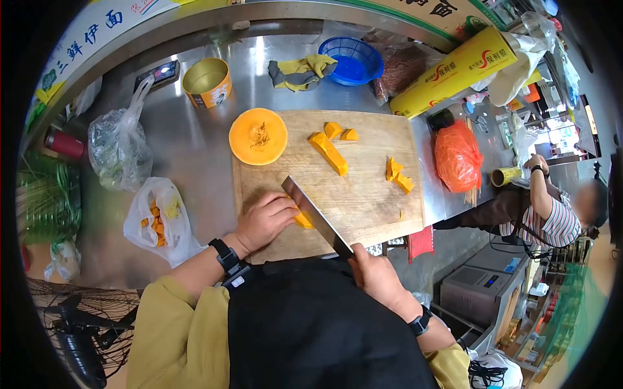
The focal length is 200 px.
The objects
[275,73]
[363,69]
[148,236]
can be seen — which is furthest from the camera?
[363,69]

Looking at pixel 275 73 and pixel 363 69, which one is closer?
pixel 275 73

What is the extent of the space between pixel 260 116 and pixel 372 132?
10.98 inches

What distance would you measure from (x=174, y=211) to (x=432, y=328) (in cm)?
52.2

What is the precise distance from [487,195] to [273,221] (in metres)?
0.953

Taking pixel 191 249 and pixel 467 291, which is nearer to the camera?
pixel 191 249

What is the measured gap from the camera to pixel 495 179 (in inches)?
27.74

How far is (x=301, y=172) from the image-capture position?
16.90 inches

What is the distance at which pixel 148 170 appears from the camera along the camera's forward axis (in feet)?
1.078

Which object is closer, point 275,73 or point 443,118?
point 275,73

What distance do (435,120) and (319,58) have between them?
454mm

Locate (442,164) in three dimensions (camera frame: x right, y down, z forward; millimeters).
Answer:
(398, -113, 555)

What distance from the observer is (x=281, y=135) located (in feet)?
1.242

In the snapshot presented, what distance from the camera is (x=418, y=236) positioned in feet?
3.794

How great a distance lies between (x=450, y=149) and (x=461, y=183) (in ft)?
0.391

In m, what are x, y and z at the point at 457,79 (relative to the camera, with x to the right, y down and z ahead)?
(0.307, -0.269, 0.306)

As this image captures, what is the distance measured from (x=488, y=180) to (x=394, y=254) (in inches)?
37.68

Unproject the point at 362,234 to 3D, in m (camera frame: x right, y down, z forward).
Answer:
(0.102, 0.083, 0.461)

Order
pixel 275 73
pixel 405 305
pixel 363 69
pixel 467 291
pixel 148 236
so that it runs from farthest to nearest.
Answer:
1. pixel 467 291
2. pixel 363 69
3. pixel 275 73
4. pixel 148 236
5. pixel 405 305

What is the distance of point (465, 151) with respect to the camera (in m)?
0.503

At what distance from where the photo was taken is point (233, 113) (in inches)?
17.92

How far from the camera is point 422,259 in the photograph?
156.8 centimetres

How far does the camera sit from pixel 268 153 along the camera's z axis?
1.204 feet
